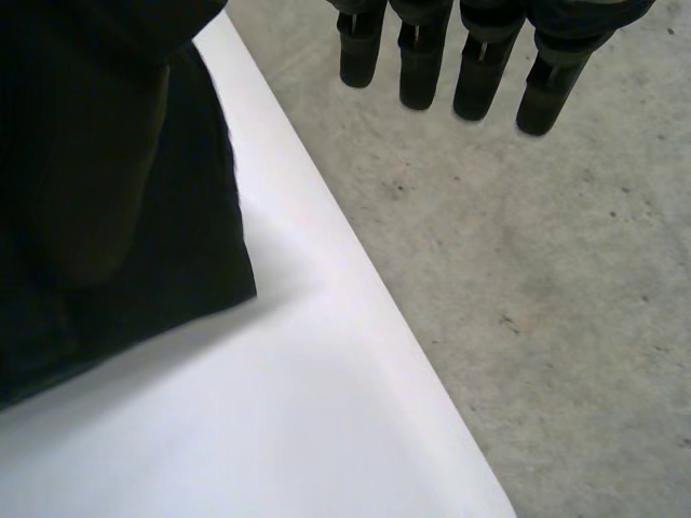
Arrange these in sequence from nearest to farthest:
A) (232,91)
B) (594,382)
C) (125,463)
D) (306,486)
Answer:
(125,463), (306,486), (232,91), (594,382)

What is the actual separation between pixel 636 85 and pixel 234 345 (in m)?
0.479

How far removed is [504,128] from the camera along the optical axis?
0.478 metres

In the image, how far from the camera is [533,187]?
1.564ft

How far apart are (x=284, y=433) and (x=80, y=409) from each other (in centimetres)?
10.2

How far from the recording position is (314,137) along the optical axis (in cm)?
54.0

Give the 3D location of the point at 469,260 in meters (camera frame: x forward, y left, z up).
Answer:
(0.507, -0.151, -0.006)

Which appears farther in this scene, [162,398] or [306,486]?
[306,486]

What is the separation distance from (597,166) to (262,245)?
0.381 m

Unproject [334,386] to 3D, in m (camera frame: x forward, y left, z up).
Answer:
(0.275, 0.005, -0.085)

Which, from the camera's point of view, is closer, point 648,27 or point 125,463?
point 125,463

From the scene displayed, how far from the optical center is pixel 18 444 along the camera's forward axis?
11.0cm

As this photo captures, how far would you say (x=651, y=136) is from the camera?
0.440m

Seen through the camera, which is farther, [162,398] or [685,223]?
[685,223]

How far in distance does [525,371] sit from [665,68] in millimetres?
356

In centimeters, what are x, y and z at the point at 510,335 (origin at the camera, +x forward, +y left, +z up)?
(50.5, -20.0, -9.5)

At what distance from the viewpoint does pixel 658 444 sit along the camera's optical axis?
47.5 centimetres

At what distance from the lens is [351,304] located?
38.7 cm

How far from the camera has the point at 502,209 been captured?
489 millimetres

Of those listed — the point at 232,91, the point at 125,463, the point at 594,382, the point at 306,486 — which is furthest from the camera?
the point at 594,382

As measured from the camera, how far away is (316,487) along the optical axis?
20.7cm

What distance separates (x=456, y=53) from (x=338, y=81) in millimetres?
141

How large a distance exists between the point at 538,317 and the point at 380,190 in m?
0.239
